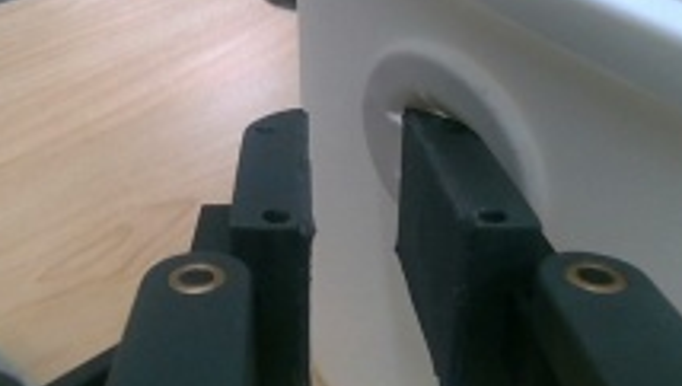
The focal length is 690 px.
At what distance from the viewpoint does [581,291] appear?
7.0 cm

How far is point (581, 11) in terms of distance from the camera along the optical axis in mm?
73

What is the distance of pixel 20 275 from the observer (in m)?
0.228

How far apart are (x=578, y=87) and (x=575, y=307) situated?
0.092ft

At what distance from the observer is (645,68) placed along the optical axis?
0.229ft

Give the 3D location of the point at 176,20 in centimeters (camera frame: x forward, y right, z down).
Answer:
(34.4, -8.5, -8.8)

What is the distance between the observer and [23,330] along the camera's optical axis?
0.213m

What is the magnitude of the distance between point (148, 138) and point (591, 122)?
22.5 centimetres

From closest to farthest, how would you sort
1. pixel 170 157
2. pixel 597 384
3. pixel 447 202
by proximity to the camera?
pixel 597 384, pixel 447 202, pixel 170 157

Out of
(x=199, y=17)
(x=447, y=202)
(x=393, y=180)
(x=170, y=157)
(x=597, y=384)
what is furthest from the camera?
(x=199, y=17)

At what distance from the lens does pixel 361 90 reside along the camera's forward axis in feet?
0.424

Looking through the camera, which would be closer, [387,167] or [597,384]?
[597,384]

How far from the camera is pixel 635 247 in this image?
0.288 ft

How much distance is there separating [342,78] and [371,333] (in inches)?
2.64

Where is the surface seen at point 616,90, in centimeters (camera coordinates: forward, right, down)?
(7.9, 3.1, -1.2)

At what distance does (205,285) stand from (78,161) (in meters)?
0.219

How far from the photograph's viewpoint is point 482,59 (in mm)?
92

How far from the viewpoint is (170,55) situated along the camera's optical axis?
323 mm

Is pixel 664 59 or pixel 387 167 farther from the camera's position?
pixel 387 167

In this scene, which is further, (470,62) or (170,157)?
(170,157)

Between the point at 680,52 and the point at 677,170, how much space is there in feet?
0.056

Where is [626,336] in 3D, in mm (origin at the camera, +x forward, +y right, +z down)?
(64, 25, 12)

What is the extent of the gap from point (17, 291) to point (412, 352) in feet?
0.460
